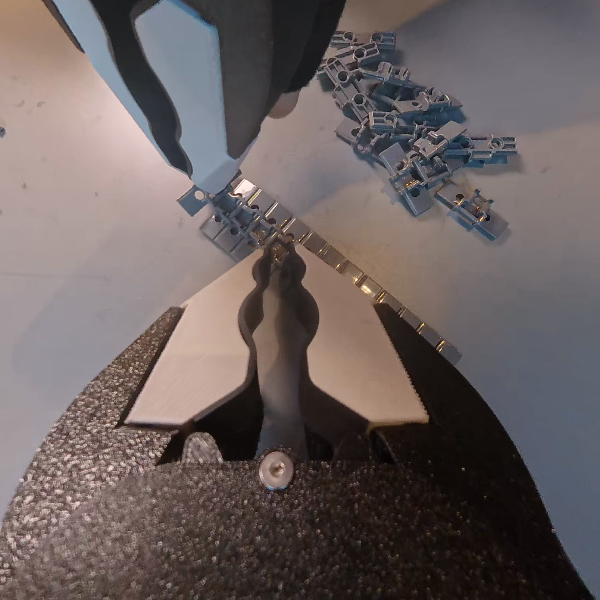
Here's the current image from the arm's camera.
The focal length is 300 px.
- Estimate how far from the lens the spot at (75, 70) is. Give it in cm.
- 17.1 cm.
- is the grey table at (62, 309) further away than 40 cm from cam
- No.
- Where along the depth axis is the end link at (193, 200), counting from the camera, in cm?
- 15.2 cm.
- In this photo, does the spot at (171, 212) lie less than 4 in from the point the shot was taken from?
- No.
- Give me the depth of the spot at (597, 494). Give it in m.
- 0.148 m.
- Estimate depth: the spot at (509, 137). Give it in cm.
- 16.1 cm.
